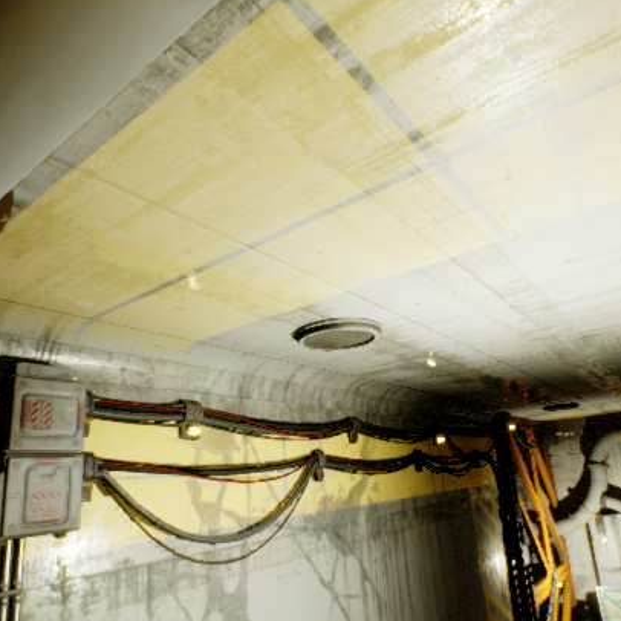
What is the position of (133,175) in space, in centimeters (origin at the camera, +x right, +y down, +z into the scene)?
(-78, -59, 223)

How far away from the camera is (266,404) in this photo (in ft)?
19.2

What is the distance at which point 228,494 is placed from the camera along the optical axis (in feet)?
16.5

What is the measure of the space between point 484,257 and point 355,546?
4865 mm

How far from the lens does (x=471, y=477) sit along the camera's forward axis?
1041 cm

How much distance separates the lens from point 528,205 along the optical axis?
8.88 feet

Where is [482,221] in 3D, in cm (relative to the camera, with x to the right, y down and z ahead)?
(98, -50, 283)

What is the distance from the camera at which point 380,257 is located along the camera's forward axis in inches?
126

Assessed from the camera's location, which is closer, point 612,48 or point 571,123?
point 612,48

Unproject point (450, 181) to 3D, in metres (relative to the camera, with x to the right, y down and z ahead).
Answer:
(0.68, -0.62, 2.44)

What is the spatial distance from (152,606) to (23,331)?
8.36 feet

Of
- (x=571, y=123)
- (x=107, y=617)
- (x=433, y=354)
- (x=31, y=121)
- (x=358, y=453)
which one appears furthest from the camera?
(x=358, y=453)

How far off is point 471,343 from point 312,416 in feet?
7.58

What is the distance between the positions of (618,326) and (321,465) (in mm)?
3764

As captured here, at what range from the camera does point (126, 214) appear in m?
2.52

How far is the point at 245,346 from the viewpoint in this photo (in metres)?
5.00

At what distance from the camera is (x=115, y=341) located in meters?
4.27

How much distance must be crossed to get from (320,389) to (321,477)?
1.19 meters

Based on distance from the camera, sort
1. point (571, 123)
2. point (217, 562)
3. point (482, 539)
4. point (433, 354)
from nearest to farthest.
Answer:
point (571, 123)
point (217, 562)
point (433, 354)
point (482, 539)

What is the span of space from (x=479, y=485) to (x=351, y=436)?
5285 mm

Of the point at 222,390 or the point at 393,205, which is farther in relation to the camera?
the point at 222,390

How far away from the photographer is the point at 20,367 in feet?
11.8

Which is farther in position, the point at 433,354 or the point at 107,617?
the point at 433,354
